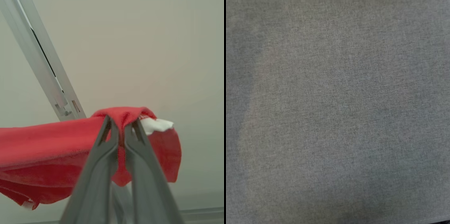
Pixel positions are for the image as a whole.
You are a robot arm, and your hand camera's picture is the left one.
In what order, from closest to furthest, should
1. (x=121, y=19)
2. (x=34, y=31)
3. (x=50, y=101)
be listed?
(x=121, y=19) → (x=34, y=31) → (x=50, y=101)

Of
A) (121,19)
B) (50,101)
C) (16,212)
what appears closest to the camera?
(121,19)

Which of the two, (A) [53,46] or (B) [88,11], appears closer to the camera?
(B) [88,11]

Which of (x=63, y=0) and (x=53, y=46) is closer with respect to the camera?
(x=63, y=0)

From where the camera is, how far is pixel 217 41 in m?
0.363

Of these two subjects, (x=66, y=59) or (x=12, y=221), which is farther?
(x=12, y=221)

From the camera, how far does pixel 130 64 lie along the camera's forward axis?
16.32 inches

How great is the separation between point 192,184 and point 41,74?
47.7 cm

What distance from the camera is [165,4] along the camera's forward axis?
1.158 feet

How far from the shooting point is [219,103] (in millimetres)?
413

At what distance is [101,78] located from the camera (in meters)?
0.442

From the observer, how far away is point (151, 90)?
1.413 ft

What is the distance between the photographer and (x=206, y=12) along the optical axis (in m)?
0.345

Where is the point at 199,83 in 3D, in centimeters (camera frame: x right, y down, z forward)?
(18.3, -5.9, 40.4)

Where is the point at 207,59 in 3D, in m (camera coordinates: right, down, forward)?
(0.189, -0.105, 0.380)

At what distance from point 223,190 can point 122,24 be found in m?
0.478

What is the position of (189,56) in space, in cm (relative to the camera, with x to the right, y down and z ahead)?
(15.4, -11.1, 38.4)

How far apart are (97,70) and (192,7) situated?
8.78 inches

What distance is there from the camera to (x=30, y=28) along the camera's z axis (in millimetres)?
422

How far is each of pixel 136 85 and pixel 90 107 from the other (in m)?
0.124

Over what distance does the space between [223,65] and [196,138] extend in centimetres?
17.7

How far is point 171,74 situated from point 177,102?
64 mm

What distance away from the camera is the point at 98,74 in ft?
1.440
